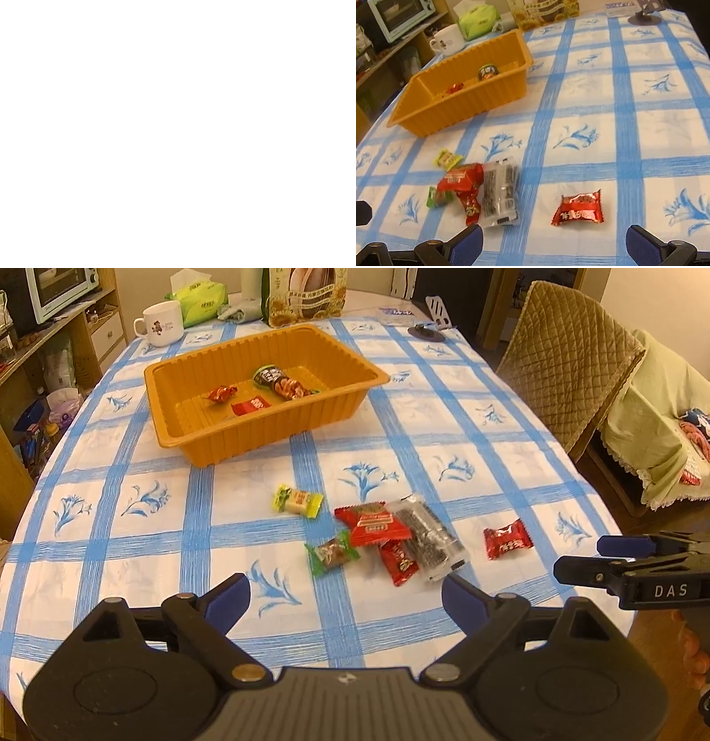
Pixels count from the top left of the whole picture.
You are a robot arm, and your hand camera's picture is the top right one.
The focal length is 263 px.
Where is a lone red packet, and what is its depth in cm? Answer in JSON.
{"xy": [578, 208], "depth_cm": 25.3}
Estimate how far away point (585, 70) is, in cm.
44.5
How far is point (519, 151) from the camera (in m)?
0.345
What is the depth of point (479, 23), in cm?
75.6
